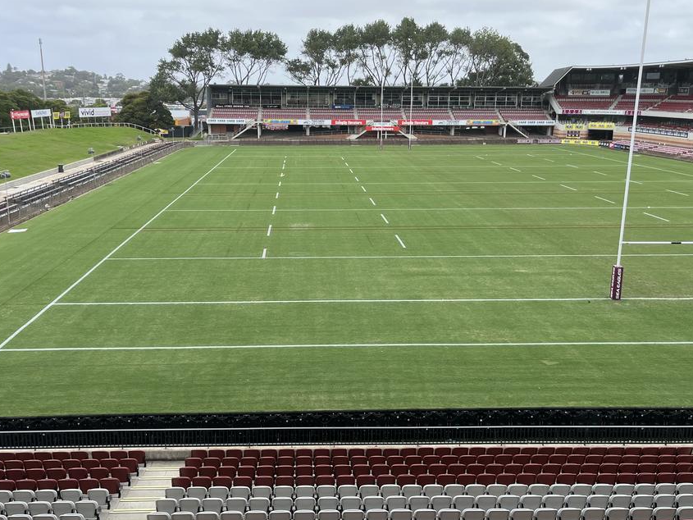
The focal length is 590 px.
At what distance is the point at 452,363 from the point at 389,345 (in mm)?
2356

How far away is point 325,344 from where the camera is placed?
2061 cm

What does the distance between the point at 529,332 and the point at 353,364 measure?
22.7ft

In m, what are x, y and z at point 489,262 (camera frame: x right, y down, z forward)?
(7.24, 0.13, 30.12)

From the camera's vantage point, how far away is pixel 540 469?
39.2 ft

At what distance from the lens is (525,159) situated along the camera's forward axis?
7393 centimetres

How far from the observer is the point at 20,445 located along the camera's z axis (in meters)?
13.5

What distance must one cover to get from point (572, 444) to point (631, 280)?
15914 millimetres

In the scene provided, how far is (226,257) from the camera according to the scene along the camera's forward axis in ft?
101

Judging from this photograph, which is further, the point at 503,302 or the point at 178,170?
the point at 178,170

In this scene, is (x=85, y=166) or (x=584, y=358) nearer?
(x=584, y=358)

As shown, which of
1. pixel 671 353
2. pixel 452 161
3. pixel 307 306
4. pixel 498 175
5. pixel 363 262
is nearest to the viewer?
pixel 671 353

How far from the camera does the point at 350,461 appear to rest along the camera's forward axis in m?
12.5

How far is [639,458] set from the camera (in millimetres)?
12503

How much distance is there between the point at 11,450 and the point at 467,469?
33.7 feet

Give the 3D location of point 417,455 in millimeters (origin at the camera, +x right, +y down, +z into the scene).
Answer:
(1549, 4257, 12972)

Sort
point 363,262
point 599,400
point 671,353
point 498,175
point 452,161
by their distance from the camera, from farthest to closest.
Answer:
point 452,161
point 498,175
point 363,262
point 671,353
point 599,400

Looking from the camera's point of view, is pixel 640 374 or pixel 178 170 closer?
pixel 640 374

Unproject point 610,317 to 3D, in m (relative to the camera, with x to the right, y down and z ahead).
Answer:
(10.16, 2.22, 23.03)

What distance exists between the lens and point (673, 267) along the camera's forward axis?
96.5ft

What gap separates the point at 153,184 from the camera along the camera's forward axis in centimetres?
5442

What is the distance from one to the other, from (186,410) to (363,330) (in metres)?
7.67

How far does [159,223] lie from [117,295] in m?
14.2
